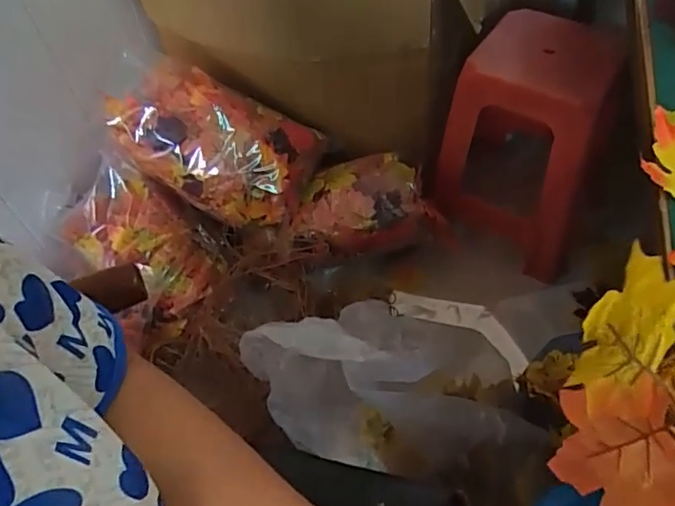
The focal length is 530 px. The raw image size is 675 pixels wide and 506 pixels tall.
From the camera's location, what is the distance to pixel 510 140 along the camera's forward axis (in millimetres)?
1113

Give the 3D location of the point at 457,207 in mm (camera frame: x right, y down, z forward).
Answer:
(294, -112, 1260)

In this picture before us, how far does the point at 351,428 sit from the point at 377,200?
0.505 m

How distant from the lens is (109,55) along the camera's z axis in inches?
41.49

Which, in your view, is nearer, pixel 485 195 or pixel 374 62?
pixel 374 62

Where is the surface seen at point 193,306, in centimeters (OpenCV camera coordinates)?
(-29.9, 10.7, 113.5)

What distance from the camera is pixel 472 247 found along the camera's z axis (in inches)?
50.73

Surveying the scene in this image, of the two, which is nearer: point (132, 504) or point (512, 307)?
point (132, 504)

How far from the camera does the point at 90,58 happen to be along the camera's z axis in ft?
3.498

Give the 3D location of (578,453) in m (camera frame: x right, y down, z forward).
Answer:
(0.151, 0.124, 0.334)

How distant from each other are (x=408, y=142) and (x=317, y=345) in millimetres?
842

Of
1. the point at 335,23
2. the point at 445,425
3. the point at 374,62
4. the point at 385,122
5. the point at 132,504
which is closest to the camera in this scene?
the point at 132,504

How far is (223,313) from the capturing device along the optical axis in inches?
44.72

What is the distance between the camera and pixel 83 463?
0.242 meters

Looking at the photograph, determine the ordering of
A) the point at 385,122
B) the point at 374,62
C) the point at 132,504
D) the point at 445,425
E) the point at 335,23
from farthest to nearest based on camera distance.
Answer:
the point at 385,122
the point at 374,62
the point at 335,23
the point at 445,425
the point at 132,504

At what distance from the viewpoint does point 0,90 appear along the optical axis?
113.6 cm

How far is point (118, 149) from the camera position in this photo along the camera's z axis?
43.26 inches

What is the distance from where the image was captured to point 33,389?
0.768 feet

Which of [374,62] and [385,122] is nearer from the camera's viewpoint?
[374,62]

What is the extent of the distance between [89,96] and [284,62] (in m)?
0.414

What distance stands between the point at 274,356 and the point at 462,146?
0.672m

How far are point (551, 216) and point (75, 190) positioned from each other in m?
1.093

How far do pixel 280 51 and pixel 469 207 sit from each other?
569 mm
